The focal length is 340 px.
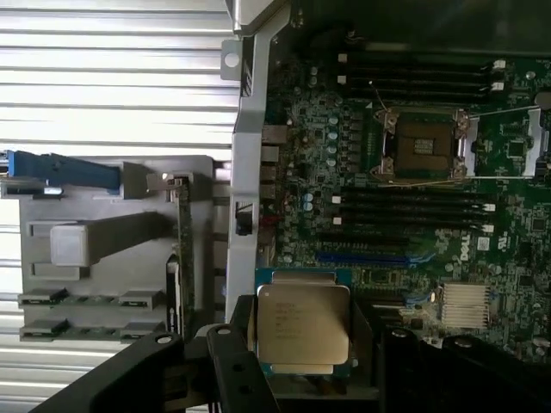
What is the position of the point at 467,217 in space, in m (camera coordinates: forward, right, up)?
(0.339, 0.194, -0.007)

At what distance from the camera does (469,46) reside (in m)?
0.318

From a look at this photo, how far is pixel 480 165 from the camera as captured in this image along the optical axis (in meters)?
0.340

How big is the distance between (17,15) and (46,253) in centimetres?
26.5

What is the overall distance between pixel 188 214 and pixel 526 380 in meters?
0.281

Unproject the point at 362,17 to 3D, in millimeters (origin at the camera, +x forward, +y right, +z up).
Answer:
(279, 73, 160)

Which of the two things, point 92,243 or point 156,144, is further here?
point 156,144

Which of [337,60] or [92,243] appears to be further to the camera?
[337,60]

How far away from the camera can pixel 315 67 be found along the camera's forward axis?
1.115ft

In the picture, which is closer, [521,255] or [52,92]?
[521,255]

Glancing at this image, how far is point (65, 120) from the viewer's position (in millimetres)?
376

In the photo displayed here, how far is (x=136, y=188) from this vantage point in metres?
0.353

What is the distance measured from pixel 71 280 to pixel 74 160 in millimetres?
175

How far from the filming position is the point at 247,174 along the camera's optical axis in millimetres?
197

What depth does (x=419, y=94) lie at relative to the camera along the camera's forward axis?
336mm

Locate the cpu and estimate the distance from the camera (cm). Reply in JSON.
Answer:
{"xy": [303, 327], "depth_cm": 13.6}

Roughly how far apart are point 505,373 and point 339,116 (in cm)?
29.5

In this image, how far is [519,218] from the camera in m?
0.341
